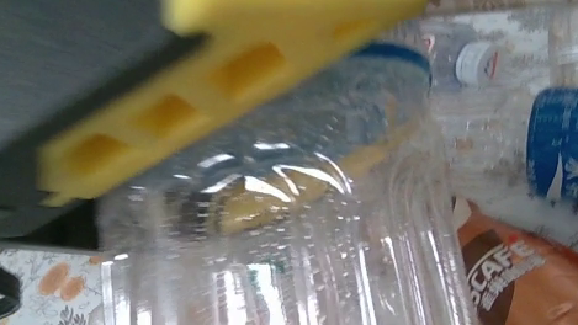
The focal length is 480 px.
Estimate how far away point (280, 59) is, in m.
0.064
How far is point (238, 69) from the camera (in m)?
0.065
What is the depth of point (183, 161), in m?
0.077
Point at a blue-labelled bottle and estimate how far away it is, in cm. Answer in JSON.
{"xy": [568, 140], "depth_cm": 24.6}
